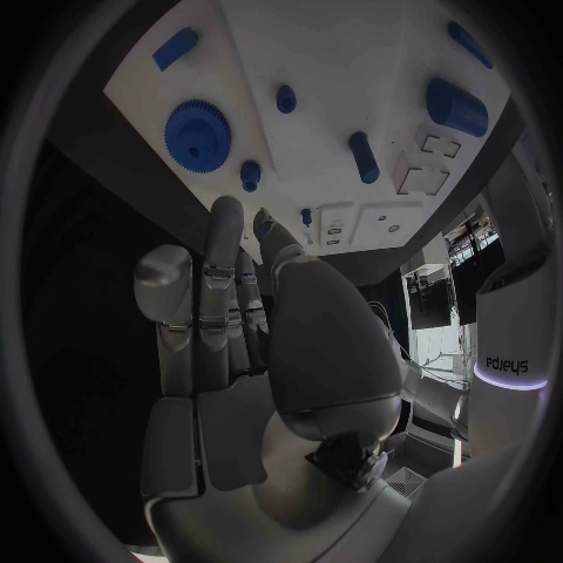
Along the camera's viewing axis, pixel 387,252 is 36.1 cm out.
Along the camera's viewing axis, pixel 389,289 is 120.5 cm out.
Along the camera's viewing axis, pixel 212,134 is 10.1 cm out.
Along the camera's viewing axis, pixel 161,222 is 21.7 cm out.
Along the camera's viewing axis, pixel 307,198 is 20.0 cm out.
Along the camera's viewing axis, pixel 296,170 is 14.5 cm out.
